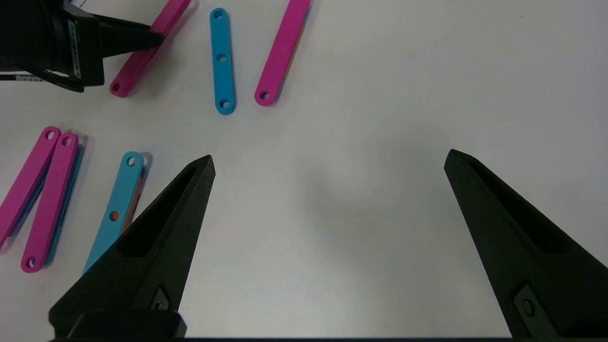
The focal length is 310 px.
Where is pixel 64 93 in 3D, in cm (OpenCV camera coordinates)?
(-25.3, -8.5, 32.1)

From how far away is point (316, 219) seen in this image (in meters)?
0.259

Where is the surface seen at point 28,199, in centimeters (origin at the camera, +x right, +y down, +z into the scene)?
(-26.0, 2.3, 28.7)

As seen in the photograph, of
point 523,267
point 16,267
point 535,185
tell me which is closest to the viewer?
point 523,267

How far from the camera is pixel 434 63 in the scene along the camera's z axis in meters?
0.281

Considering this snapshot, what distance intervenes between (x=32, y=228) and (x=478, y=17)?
452 mm

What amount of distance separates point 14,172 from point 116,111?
0.116 m

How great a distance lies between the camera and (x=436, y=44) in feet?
0.938

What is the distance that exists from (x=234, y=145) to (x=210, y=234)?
8.2cm

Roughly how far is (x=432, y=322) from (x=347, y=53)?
0.791 feet

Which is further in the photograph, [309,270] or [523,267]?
[309,270]

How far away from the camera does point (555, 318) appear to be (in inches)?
2.64

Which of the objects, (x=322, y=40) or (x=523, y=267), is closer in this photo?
(x=523, y=267)

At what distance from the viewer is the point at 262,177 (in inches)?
10.77

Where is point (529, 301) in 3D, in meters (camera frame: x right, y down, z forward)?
(0.055, 0.031, 0.075)

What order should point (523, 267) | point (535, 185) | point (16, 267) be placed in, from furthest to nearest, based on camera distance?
point (16, 267) → point (535, 185) → point (523, 267)

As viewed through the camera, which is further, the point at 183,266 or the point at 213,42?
the point at 213,42

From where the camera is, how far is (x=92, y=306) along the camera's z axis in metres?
0.065

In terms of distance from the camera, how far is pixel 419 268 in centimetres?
24.0

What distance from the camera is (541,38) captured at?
10.87 inches

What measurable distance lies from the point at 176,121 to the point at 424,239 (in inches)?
9.76

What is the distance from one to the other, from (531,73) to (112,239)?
0.392m

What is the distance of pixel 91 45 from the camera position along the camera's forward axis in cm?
22.8
